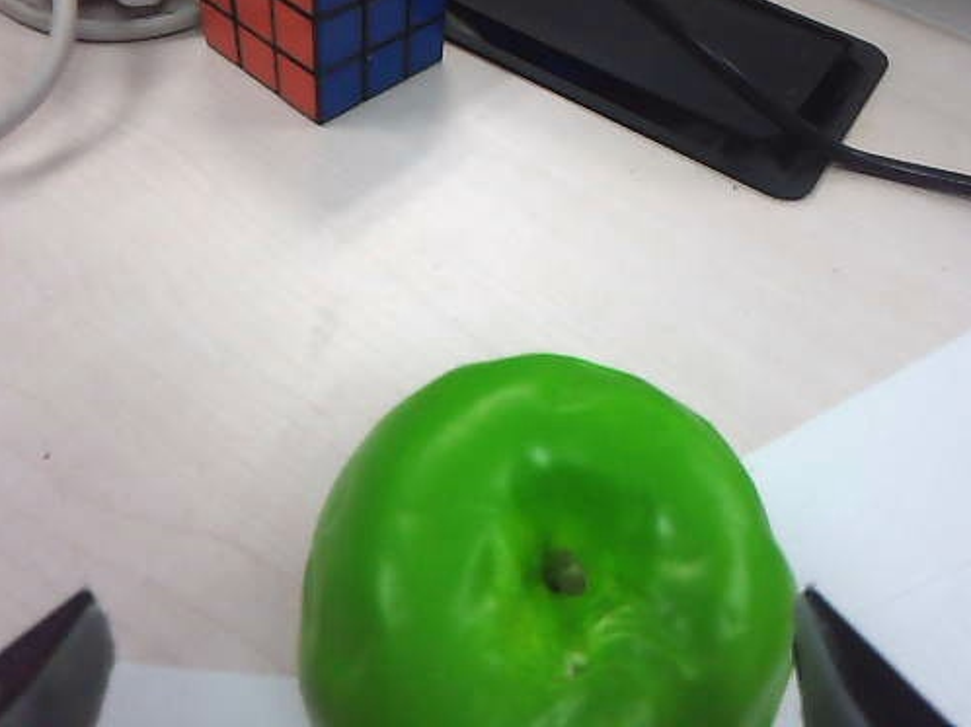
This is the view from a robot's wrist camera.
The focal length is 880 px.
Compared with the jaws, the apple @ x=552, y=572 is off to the right.
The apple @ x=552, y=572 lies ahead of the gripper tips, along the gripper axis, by 2.1 centimetres.
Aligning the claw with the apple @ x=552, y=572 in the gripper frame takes 1.1 centimetres to the right and 2.1 centimetres down.
